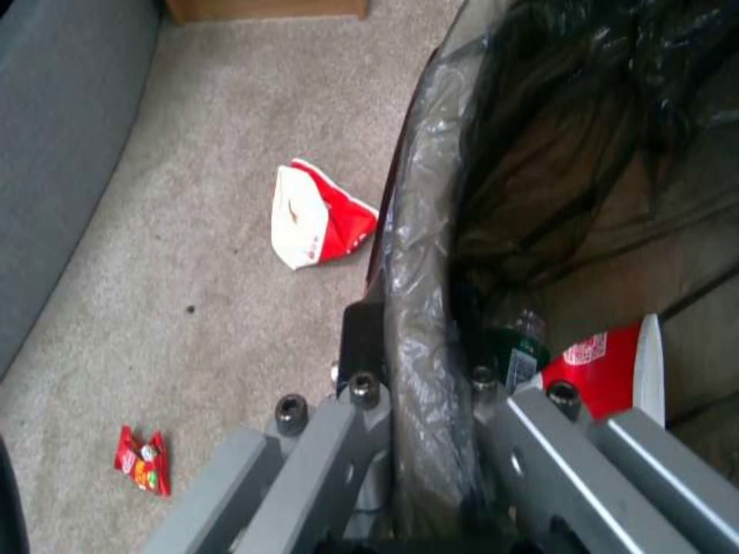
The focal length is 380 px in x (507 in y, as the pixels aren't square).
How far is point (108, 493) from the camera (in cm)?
44.0
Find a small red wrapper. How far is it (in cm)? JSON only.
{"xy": [142, 458], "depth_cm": 43.9}
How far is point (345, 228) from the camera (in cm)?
50.0
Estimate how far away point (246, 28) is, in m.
0.764
